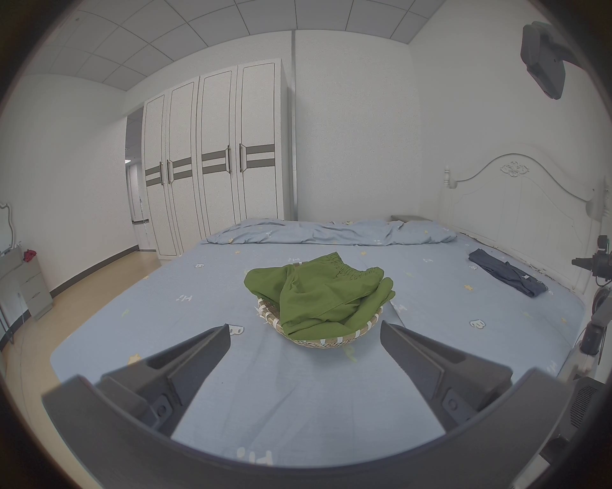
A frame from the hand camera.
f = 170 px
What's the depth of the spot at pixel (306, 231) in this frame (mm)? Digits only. 933
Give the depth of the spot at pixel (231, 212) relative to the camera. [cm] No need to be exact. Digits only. 140
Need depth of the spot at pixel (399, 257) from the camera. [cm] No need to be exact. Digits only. 69
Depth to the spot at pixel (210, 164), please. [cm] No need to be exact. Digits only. 125
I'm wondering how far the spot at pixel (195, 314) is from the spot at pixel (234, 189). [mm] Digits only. 1215
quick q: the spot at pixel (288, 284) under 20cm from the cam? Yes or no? No
